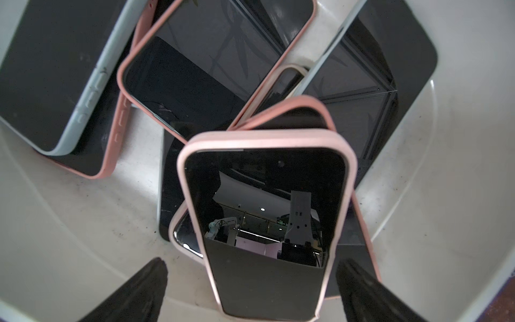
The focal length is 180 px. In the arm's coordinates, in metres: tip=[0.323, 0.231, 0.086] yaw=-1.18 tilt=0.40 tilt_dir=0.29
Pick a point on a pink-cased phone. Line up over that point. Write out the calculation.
Pink-cased phone: at (120, 75)
Spot straight below the gripper: (252, 254)
Gap right in the image ≈ -0.081 m
Gap up in the image ≈ 0.098 m
Image right, in the arm's axes = (cos(yaw), sin(yaw)) = (cos(-1.18), sin(-1.18)) = (0.381, -0.925)
Image up, in the arm's axes = (-sin(yaw), cos(yaw)) = (0.925, 0.381)
Move = gap right * image right + gap up * image up = -0.081 * (0.381, -0.925) + 0.098 * (0.925, 0.381) = (0.060, 0.112) m
New position = tip + move = (0.323, 0.231) + (0.060, 0.112) = (0.383, 0.343) m
Length of the move = sqrt(0.060^2 + 0.112^2) = 0.127 m
Already lined up (within 0.02 m)? 0.127 >= 0.02, so no
